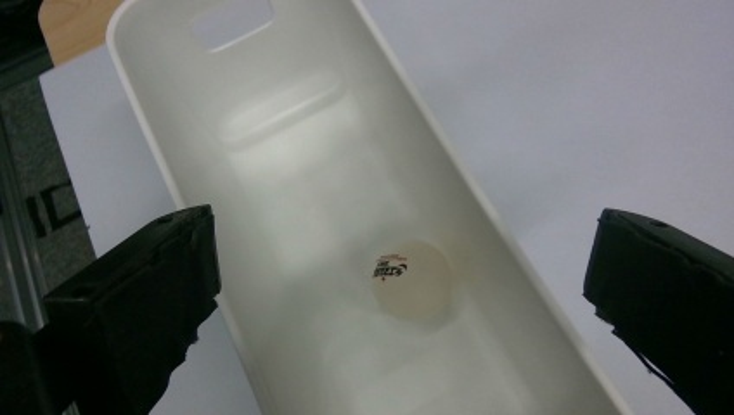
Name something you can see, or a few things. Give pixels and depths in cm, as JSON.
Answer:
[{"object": "ball", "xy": [411, 279], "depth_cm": 20.9}]

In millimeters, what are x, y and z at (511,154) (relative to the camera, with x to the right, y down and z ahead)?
(86, -32, 224)

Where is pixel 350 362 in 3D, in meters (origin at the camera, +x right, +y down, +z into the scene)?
(-0.009, 0.083, 0.202)

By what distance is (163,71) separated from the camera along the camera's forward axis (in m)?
0.181

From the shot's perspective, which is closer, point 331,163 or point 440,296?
point 440,296

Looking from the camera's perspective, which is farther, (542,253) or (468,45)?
(468,45)

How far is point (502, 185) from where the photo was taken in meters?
0.220

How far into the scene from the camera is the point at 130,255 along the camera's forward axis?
6.5 cm

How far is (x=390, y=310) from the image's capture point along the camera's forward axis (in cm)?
20.7

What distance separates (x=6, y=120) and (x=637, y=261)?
56.86 inches

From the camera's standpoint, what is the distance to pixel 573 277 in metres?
0.205

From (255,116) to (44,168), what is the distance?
42.38 inches

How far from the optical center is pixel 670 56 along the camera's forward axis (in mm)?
231

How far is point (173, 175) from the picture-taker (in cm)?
13.8

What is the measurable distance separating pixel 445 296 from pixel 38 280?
1.106 m

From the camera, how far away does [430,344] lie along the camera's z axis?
7.91 inches

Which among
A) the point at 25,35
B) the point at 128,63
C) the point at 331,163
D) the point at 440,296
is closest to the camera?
the point at 128,63
